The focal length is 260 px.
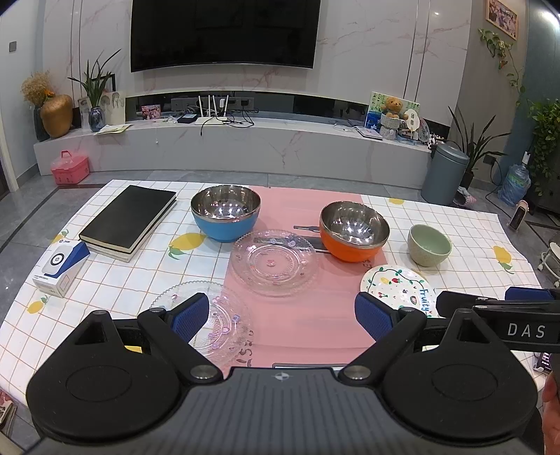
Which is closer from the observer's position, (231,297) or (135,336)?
(135,336)

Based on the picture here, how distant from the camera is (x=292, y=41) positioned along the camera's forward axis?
119.7cm

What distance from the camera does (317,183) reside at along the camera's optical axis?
1.530m

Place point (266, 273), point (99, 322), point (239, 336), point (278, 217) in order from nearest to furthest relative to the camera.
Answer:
point (99, 322)
point (239, 336)
point (266, 273)
point (278, 217)

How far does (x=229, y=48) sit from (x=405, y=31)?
1.137 m

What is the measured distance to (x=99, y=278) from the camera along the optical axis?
35.6 cm

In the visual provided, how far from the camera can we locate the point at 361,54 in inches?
51.59

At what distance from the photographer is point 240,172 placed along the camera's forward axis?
5.133 ft

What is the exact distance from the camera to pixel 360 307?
13.3 cm

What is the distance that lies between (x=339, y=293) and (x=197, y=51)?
153.6 centimetres

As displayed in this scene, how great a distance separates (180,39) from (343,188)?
53.61 inches

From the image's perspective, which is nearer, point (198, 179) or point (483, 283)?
point (483, 283)

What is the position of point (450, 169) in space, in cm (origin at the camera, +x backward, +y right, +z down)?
(-130.9, 102.6, -38.4)

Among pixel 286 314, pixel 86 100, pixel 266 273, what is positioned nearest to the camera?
pixel 286 314

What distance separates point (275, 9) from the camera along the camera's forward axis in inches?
41.88

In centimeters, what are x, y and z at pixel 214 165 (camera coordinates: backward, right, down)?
(-153.0, -40.6, -41.8)

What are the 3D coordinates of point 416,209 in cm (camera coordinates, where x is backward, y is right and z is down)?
(-61.6, 35.3, -6.1)

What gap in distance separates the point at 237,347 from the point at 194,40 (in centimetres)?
159.7

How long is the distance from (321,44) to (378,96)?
50.3 centimetres

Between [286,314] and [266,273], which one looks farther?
[266,273]

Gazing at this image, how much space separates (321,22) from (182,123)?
1056 mm

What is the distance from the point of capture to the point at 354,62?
1.346m

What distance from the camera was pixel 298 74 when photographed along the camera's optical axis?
1413 mm
